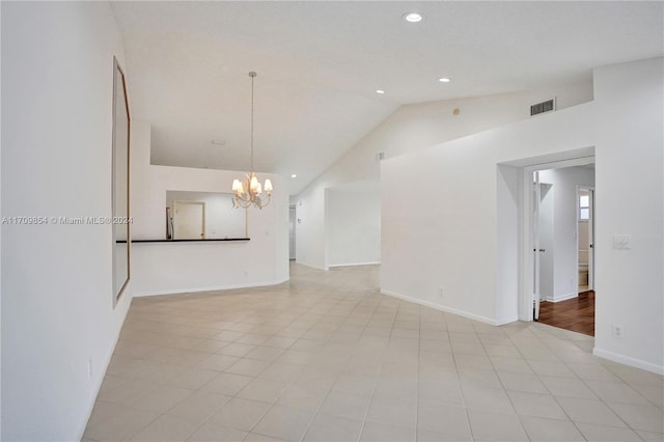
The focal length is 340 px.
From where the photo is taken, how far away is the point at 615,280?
10.7 feet

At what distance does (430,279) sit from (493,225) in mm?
1378

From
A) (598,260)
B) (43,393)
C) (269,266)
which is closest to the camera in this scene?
(43,393)

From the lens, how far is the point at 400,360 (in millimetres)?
3238

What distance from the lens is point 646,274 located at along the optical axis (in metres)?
3.05

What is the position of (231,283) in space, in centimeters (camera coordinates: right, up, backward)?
(-203, -127, -688)

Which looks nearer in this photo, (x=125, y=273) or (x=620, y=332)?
(x=620, y=332)

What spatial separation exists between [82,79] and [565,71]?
4.41 meters

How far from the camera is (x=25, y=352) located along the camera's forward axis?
1.32m

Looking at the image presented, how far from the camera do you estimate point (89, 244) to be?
7.70 ft

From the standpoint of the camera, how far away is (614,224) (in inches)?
129

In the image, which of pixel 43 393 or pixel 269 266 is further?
pixel 269 266

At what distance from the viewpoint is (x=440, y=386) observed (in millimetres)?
2711

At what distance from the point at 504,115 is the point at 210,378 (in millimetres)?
4826

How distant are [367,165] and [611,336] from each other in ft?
17.5

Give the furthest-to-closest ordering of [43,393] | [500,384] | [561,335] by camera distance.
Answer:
[561,335] → [500,384] → [43,393]

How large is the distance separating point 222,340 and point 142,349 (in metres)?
0.79

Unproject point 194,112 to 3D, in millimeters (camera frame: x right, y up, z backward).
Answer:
(-2470, 1948, -6082)

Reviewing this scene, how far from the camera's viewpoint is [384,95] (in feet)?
18.3

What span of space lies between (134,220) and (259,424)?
5105mm

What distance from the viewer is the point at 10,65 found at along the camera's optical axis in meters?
1.20

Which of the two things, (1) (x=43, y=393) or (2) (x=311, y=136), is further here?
(2) (x=311, y=136)

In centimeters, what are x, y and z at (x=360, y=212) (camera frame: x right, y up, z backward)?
(90, 28, -1066)
